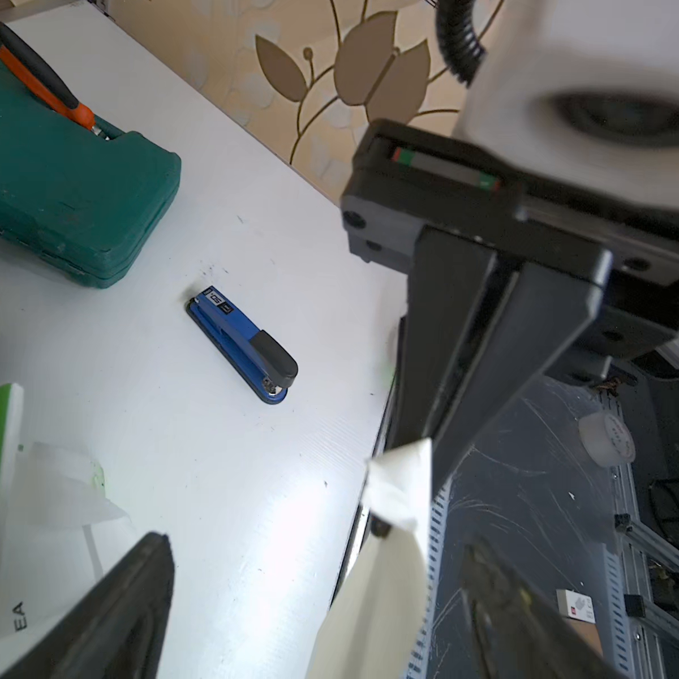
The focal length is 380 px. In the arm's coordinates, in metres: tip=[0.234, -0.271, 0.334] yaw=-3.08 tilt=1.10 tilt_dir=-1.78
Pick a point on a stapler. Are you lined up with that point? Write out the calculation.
Stapler: at (266, 366)
Where the gripper would land, going straight down: (150, 583)
Error right in the image ≈ 0.077 m
Error up in the image ≈ 0.199 m
Image right, in the arm's axes = (cos(yaw), sin(yaw)) = (cos(-3.08), sin(-3.08)) = (-0.998, -0.062)
Image up, in the arm's axes = (-sin(yaw), cos(yaw)) = (0.062, -0.998)
Move = error right × image right + error up × image up = 0.077 × (-0.998, -0.062) + 0.199 × (0.062, -0.998) = (-0.065, -0.203) m
New position = tip + move = (0.234, -0.271) + (-0.065, -0.203) = (0.169, -0.474) m
Distance to move = √((-0.065)² + (-0.203)²) = 0.213 m
Lined up (within 0.02 m)? 0.213 ≥ 0.02, so no
